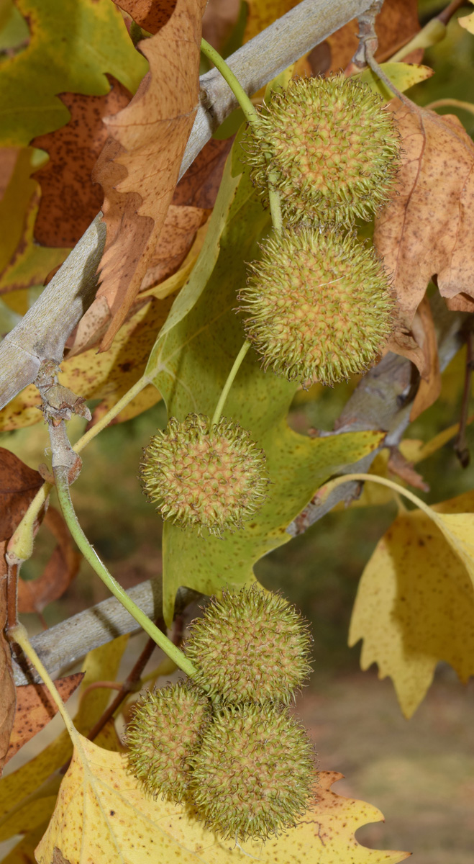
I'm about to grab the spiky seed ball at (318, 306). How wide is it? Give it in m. 0.029 m
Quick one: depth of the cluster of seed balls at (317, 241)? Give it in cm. 21.7 cm
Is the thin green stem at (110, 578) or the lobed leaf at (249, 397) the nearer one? The thin green stem
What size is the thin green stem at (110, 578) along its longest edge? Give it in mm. 44 mm
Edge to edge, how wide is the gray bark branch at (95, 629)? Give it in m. 0.008 m
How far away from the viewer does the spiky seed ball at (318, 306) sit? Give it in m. 0.214 m
